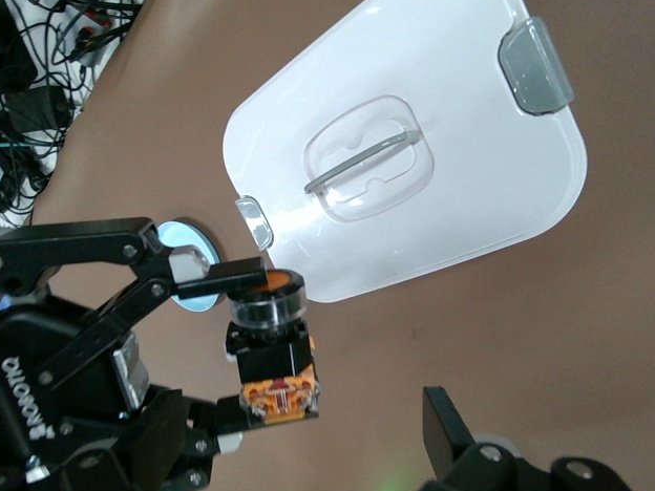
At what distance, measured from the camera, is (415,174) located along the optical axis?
35.7 cm

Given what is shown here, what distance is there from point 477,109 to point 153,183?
2.095 feet

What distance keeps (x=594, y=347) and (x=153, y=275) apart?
493 millimetres

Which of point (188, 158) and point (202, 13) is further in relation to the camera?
point (188, 158)

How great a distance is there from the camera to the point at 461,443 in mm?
112

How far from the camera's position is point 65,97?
0.818 metres

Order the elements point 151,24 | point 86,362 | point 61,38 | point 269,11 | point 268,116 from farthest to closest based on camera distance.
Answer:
point 61,38, point 151,24, point 269,11, point 268,116, point 86,362

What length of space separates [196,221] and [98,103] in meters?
0.313

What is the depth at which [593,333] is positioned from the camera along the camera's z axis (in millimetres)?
468

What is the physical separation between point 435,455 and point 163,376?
963 millimetres

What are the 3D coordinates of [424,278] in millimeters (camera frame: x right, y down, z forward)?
(132, 45, 553)

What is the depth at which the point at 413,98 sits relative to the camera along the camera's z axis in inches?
13.32

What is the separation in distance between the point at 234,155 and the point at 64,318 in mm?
274

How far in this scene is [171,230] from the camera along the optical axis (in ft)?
2.493

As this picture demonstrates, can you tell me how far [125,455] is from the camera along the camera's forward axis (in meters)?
0.113

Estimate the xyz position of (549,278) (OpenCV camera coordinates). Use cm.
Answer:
(26.2, 3.9, 47.5)

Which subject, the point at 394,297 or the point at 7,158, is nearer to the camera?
the point at 394,297

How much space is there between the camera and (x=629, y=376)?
0.462m

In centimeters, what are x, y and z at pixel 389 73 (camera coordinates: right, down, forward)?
(5.3, -14.4, 34.1)

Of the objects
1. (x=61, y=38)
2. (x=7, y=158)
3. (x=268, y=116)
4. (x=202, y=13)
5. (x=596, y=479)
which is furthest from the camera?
(x=7, y=158)

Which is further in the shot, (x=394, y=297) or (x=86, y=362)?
(x=394, y=297)

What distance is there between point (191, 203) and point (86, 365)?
0.555m

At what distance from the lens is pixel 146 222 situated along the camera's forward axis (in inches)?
8.49
